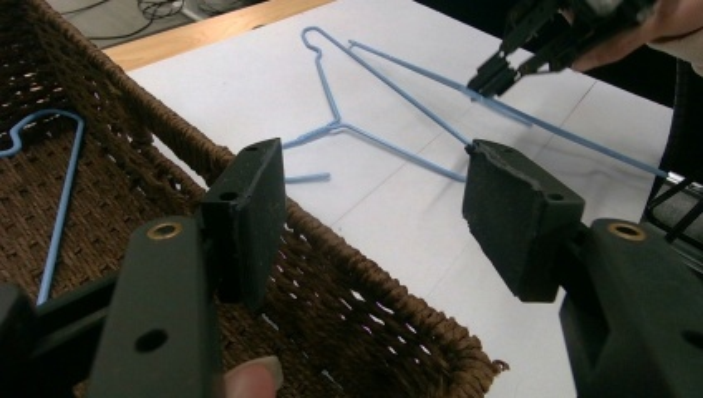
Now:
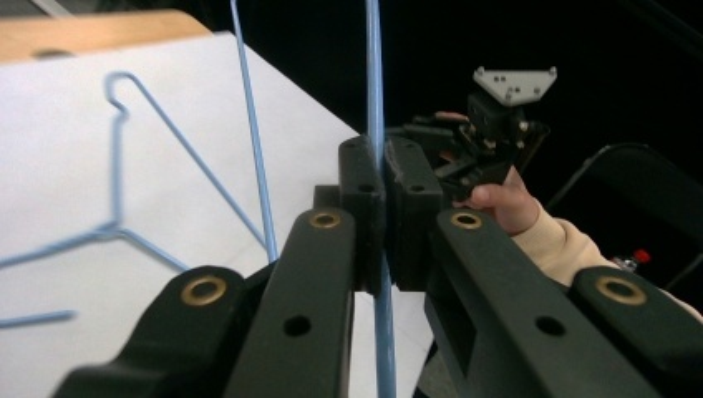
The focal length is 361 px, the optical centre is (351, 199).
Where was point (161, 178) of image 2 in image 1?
[359, 91]
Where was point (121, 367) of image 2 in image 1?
on the gripper
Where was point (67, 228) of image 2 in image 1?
[307, 126]
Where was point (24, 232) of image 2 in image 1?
[283, 130]
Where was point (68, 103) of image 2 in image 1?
[282, 52]
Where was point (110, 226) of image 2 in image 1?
[334, 123]
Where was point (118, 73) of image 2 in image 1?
[309, 28]
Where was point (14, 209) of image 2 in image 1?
[273, 117]
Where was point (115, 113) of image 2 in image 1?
[314, 54]
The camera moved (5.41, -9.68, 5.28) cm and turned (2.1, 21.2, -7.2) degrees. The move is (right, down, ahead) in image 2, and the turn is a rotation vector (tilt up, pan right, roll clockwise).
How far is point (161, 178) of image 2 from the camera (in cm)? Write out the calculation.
Same point in image 1: (359, 91)
Lens distortion: small
Corrected for the turn = (359, 91) rotated by (-2.1, -21.2, 7.2) degrees = (235, 93)
Disparity in y = 93 - 178 = -85 px
Pixels from centre = 93 - 199 = -106 px
Depth = (focal length · move down - pixels from centre · move ahead) / disparity = (361 · (-9.68) - (-106) · 5.28) / (-85) = (-3494.48 - (-559.68)) / (-85) = -2934.8 / (-85) = 34.5 cm
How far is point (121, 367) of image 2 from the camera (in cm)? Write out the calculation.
Same point in image 1: it moves with the camera, so can't triangulate
Depth by eye ≈ 4.5 cm
